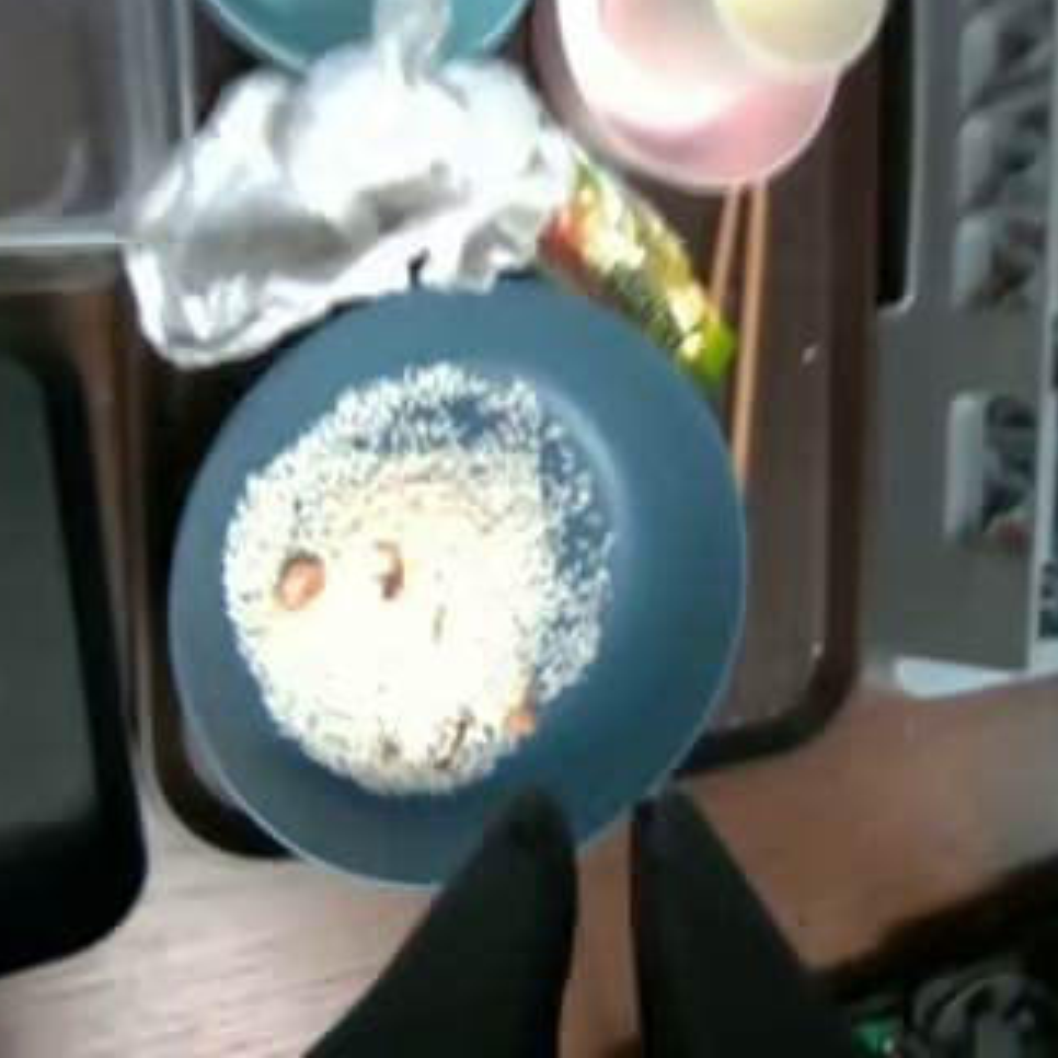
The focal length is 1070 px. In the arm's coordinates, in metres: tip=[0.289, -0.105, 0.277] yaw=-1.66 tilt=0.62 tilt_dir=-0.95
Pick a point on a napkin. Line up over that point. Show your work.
Napkin: at (343, 188)
Where the gripper would land: (182, 523)
Offset right in the image ≈ 0.043 m
Offset up in the image ≈ 0.100 m
Image right, in the arm's axes = (cos(yaw), sin(yaw)) = (cos(-1.66), sin(-1.66)) = (-0.089, -0.996)
Image up, in the arm's axes = (-sin(yaw), cos(yaw)) = (0.996, -0.089)
Move = offset right * image right + offset up * image up = 0.043 * (-0.089, -0.996) + 0.100 * (0.996, -0.089) = (0.096, -0.052) m
Target = tip + move = (0.289, -0.105) + (0.096, -0.052) = (0.385, -0.157) m
Distance to move = sqrt(0.096^2 + (-0.052)^2) = 0.109 m
Lined up to begin with (within 0.02 m)? 0.109 >= 0.02, so no
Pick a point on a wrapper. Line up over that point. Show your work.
Wrapper: at (639, 248)
Where the gripper would land: (182, 523)
Offset right in the image ≈ 0.167 m
Offset up in the image ≈ 0.096 m
Image right, in the arm's axes = (cos(yaw), sin(yaw)) = (cos(-1.66), sin(-1.66)) = (-0.089, -0.996)
Image up, in the arm's axes = (-sin(yaw), cos(yaw)) = (0.996, -0.089)
Move = offset right * image right + offset up * image up = 0.167 * (-0.089, -0.996) + 0.096 * (0.996, -0.089) = (0.081, -0.175) m
Target = tip + move = (0.289, -0.105) + (0.081, -0.175) = (0.370, -0.280) m
Distance to move = sqrt(0.081^2 + (-0.175)^2) = 0.193 m
Lined up to begin with (within 0.02 m)? 0.193 >= 0.02, so no
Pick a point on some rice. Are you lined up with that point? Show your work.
Rice: at (412, 586)
Where the gripper would land: (182, 523)
Offset right in the image ≈ 0.081 m
Offset up in the image ≈ -0.030 m
Image right, in the arm's axes = (cos(yaw), sin(yaw)) = (cos(-1.66), sin(-1.66)) = (-0.089, -0.996)
Image up, in the arm's axes = (-sin(yaw), cos(yaw)) = (0.996, -0.089)
Move = offset right * image right + offset up * image up = 0.081 * (-0.089, -0.996) + (-0.030) * (0.996, -0.089) = (-0.037, -0.078) m
Target = tip + move = (0.289, -0.105) + (-0.037, -0.078) = (0.252, -0.183) m
Distance to move = sqrt((-0.037)^2 + (-0.078)^2) = 0.086 m
Lined up (within 0.02 m)? 0.086 >= 0.02, so no
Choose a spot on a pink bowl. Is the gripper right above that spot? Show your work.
Pink bowl: at (639, 73)
Where the gripper would land: (182, 523)
Offset right in the image ≈ 0.152 m
Offset up in the image ≈ 0.153 m
Image right, in the arm's axes = (cos(yaw), sin(yaw)) = (cos(-1.66), sin(-1.66)) = (-0.089, -0.996)
Image up, in the arm's axes = (-sin(yaw), cos(yaw)) = (0.996, -0.089)
Move = offset right * image right + offset up * image up = 0.152 * (-0.089, -0.996) + 0.153 * (0.996, -0.089) = (0.139, -0.165) m
Target = tip + move = (0.289, -0.105) + (0.139, -0.165) = (0.428, -0.270) m
Distance to move = sqrt(0.139^2 + (-0.165)^2) = 0.216 m
Lined up (within 0.02 m)? 0.216 >= 0.02, so no
